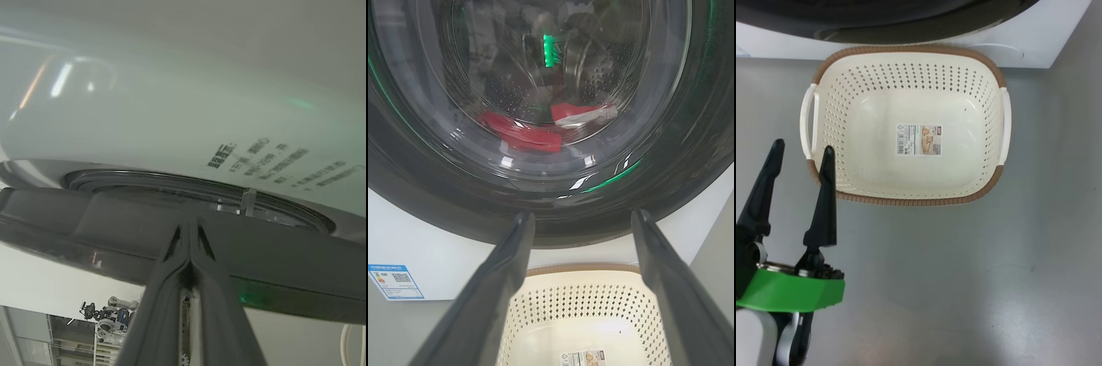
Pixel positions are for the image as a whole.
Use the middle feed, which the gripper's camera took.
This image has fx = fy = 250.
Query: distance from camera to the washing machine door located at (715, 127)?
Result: 255 mm.
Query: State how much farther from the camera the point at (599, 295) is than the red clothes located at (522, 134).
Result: 72 mm.
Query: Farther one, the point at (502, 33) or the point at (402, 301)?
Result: The point at (402, 301).
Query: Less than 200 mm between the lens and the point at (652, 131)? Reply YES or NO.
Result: NO.
